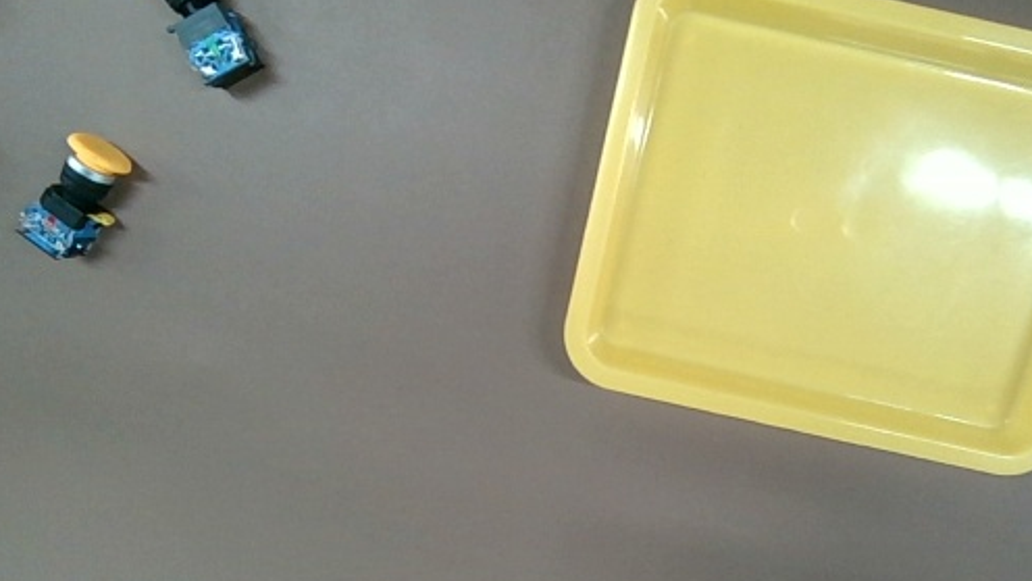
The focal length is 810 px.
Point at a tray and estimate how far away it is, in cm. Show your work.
Pixel: (868, 217)
Edges: (824, 436), (919, 7)
Apparent size = sqrt((919 - 824)^2 + (436 - 7)^2) = 439 px
Real size ≈ 26.8 cm
Distance from the camera = focal length * real size / apparent size = 810 * 26.8 / 439 = 49.4 cm
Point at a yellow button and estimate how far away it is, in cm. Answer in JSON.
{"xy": [90, 146], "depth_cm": 51.0}
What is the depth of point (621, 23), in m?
0.504
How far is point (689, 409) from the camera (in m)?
0.554
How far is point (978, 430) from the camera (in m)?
0.547
